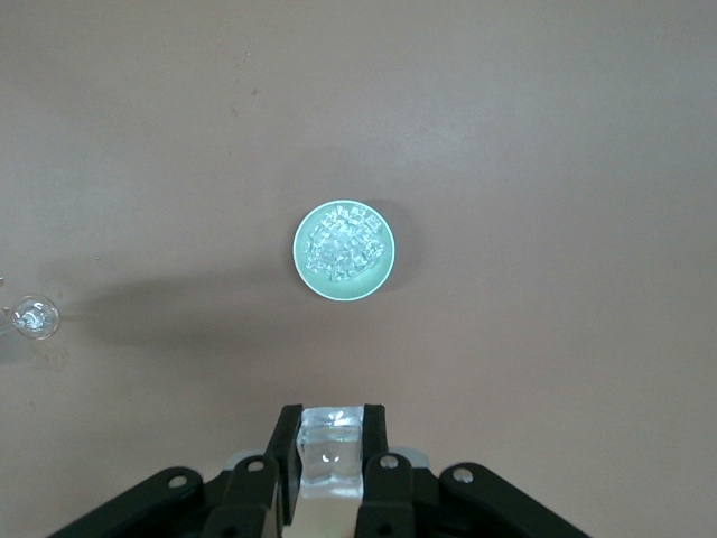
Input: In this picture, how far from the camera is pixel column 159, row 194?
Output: 618 millimeters
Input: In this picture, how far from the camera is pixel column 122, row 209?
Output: 623 millimeters
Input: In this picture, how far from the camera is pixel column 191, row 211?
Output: 622 millimeters
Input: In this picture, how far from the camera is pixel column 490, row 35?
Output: 569 millimeters
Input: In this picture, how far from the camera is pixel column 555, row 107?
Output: 584 millimeters
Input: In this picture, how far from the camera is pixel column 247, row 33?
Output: 575 millimeters
